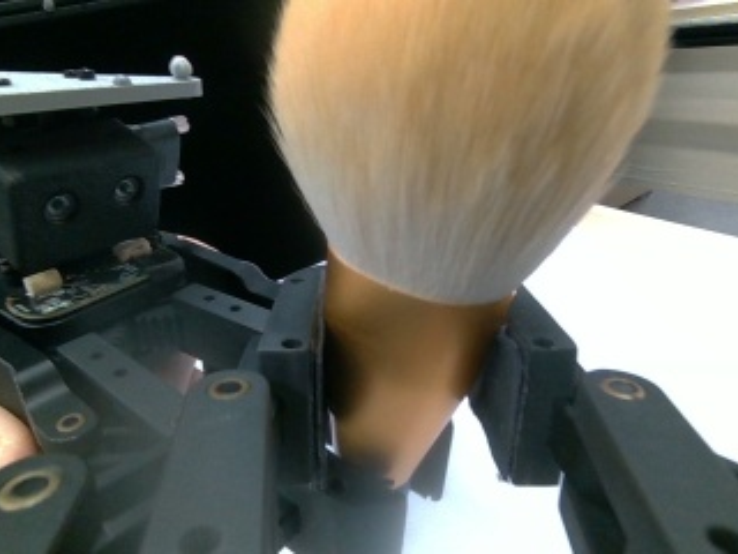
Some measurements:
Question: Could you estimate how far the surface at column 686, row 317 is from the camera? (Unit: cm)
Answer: 34.4 cm

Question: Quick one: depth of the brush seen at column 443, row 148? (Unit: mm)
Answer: 54 mm

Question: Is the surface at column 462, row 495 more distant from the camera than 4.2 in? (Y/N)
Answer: Y

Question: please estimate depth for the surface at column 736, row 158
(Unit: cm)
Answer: 133.5 cm

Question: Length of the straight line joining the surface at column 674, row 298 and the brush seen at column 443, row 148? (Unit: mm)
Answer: 376 mm

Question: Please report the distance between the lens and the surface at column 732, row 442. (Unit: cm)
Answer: 25.5 cm

